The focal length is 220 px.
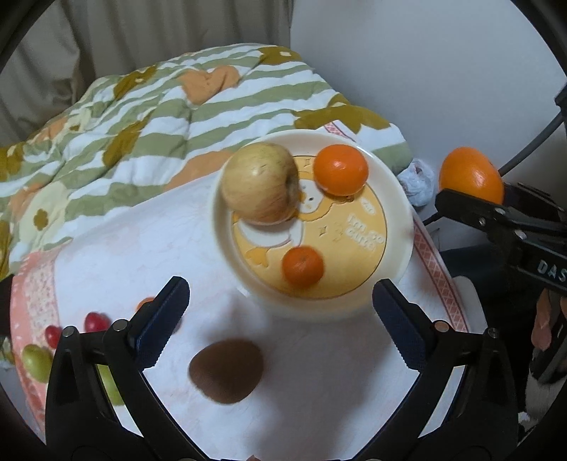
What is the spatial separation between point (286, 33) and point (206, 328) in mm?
1330

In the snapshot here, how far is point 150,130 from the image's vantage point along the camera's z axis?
456 millimetres

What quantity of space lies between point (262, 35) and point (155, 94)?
0.805m

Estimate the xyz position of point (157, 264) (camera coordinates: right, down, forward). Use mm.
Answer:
(-127, 49, 192)

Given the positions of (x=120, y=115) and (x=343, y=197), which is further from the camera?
(x=120, y=115)

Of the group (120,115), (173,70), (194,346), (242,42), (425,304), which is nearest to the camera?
(194,346)

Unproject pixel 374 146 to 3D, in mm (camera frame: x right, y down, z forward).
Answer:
(194, -150, 419)

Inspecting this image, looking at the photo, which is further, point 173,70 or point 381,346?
point 173,70

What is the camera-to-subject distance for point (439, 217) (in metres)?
0.455

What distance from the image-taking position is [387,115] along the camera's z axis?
2.200ft

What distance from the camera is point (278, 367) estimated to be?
15.9 cm

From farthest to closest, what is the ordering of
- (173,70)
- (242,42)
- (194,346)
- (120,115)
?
(242,42) → (173,70) → (120,115) → (194,346)

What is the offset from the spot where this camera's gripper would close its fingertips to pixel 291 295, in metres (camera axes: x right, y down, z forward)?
(0.008, 0.033, 0.050)

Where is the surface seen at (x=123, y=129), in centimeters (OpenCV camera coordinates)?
(-51.2, -28.1, 52.1)

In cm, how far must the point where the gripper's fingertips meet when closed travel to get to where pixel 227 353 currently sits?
7.8

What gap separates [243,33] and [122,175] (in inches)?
43.41

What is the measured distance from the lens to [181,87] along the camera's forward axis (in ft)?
1.771

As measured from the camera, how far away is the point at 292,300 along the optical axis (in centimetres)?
17.2

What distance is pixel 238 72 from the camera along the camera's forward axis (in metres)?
0.646

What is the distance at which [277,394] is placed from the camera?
0.480ft

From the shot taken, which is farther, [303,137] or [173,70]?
[173,70]

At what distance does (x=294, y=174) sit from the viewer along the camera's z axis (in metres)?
0.183

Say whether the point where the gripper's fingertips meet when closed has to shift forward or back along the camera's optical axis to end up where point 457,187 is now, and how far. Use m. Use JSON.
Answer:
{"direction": "back", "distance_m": 0.024}

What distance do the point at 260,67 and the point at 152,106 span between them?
1.377 feet

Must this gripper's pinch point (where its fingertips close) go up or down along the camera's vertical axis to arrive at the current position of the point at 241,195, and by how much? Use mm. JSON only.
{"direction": "up", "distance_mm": 51}

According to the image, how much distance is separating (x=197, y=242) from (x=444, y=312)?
28.1cm

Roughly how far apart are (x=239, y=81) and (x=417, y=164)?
0.668 metres
